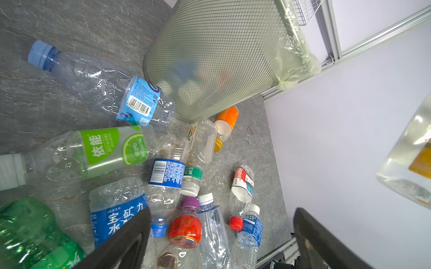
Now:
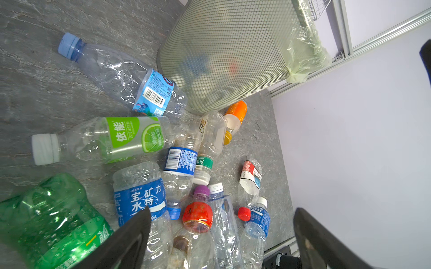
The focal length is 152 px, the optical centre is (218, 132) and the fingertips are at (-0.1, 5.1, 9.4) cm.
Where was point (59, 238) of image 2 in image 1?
out of view
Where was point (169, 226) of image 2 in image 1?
[152, 246]
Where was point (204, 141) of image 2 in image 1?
[193, 150]
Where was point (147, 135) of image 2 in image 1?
[129, 147]
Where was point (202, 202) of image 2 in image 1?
[190, 216]
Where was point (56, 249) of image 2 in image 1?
out of view
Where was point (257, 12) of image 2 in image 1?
[244, 20]
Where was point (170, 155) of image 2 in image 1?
[155, 167]
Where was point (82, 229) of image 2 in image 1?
[48, 262]
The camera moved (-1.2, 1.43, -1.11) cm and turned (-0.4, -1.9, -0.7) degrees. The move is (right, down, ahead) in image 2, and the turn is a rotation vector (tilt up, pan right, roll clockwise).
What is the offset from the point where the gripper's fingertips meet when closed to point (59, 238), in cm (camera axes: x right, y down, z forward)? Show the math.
Match in image 1: out of view, so can't triangulate
Estimated depth ≈ 14.4 cm
Right of the camera ≈ -15.1 cm
Down from the camera ≈ 9.5 cm
From the fingertips = (right, down, depth) - fingertips = (-15.1, 9.5, 14.4) - (-0.1, 5.1, 9.4) = (-15.0, 4.4, 5.0) cm
Between the fingers? no
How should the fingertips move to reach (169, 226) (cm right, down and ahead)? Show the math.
Match in image 1: (152, 246)
Lens distortion: small
Without the rotation = (152, 246) rotated by (0.4, 1.9, 0.7) degrees = (157, 242)
Shift in y = 242 - 226 = 16 px
Pixels from centre = 242 - 132 = 110 px
Depth = (focal length · move down - pixels from centre · move ahead) / shift = (152 · 1.43 - 110 · (-1.11)) / 16 = (217.36 - (-122.1)) / 16 = 339.46 / 16 = 21.2 cm
Right of the camera ≈ -6.9 cm
Down from the camera ≈ 12.3 cm
From the fingertips = (right, down, depth) - fingertips = (-6.9, 12.3, 21.2) - (-0.1, 5.1, 9.4) = (-6.8, 7.2, 11.8) cm
Between the fingers? no
